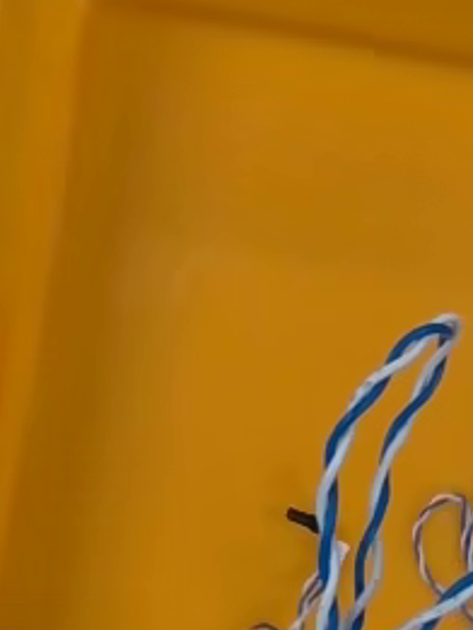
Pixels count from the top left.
Tell me the distance from the camera to the surface at (271,85).
=> 0.308 m.
Does the surface at (100,387) lie beyond 0.2 m of the camera? True or false?
=> True.
Guess how far the surface at (10,430) is from the lens.
=> 0.303 m.
Camera distance of the surface at (112,575)?
=> 0.302 m.
depth from camera for the surface at (266,211)
=> 0.305 m.
Guess how far the surface at (78,428) is from the lens.
=> 0.306 m.
The surface at (312,479) is how far from the camera?
=> 0.299 m.
